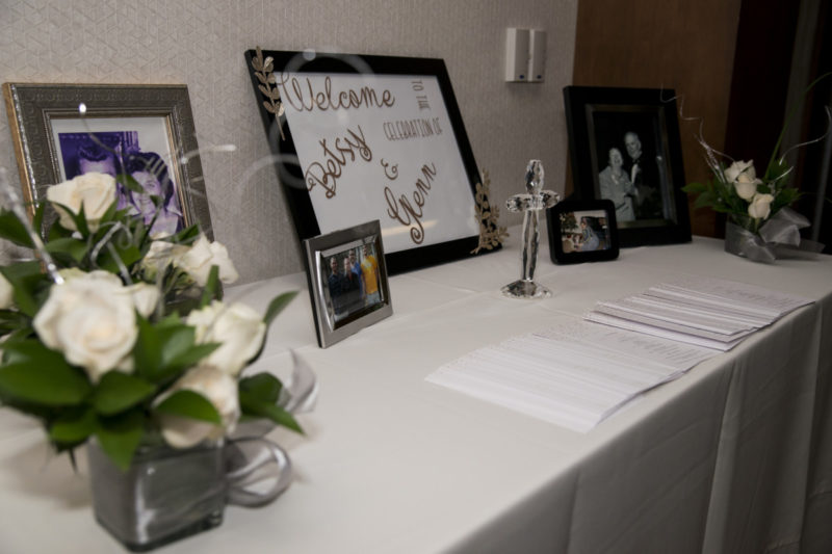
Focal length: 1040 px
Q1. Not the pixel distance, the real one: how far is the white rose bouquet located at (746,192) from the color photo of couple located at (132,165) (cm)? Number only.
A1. 125.4

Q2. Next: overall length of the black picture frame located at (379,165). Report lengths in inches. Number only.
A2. 23.8

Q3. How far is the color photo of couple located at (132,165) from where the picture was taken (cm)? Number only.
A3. 167.1

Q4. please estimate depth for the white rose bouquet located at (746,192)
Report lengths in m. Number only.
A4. 2.185

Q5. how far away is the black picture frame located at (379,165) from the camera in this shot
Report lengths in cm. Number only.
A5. 201.3

